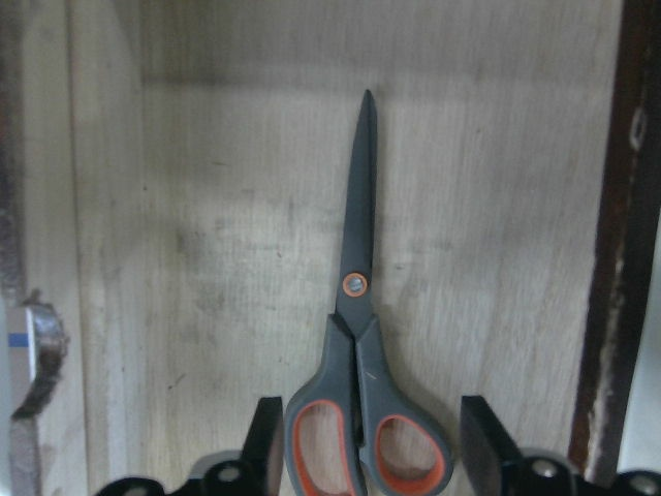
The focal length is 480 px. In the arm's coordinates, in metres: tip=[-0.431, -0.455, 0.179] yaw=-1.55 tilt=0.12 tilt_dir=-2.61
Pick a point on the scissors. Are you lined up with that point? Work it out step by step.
Scissors: pixel (352, 382)
Going straight down, the gripper lands at: (353, 352)
Error right in the image ~ 0.000 m
Error up in the image ~ -0.015 m
Image right, in the arm's axes = (cos(yaw), sin(yaw)) = (cos(-1.55), sin(-1.55)) = (0.021, -1.000)
Image up, in the arm's axes = (-sin(yaw), cos(yaw)) = (1.000, 0.021)
Move = error right * image right + error up * image up = 0.000 * (0.021, -1.000) + (-0.015) * (1.000, 0.021) = (-0.015, 0.000) m
Target = tip + move = (-0.431, -0.455) + (-0.015, 0.000) = (-0.446, -0.455) m
Length of the move = sqrt((-0.015)**2 + 0.000**2) = 0.015 m
Lined up (within 0.02 m)? 0.015 < 0.02, so yes
